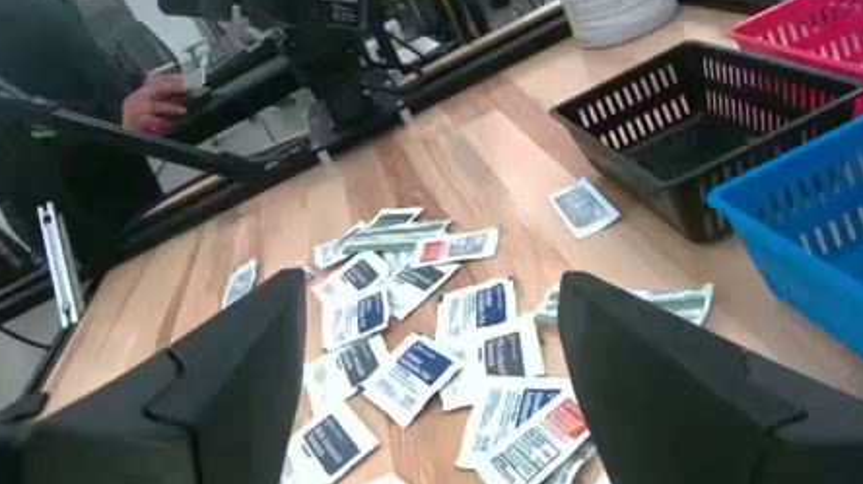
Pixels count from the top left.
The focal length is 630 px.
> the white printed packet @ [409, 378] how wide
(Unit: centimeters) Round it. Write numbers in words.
Five centimetres
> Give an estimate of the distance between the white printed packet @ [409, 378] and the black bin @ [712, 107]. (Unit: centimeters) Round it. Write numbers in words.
Twenty-seven centimetres
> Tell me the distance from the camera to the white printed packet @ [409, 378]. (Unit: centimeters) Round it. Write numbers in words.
Thirty-four centimetres
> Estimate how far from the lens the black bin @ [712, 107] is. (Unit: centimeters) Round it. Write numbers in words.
Forty-two centimetres
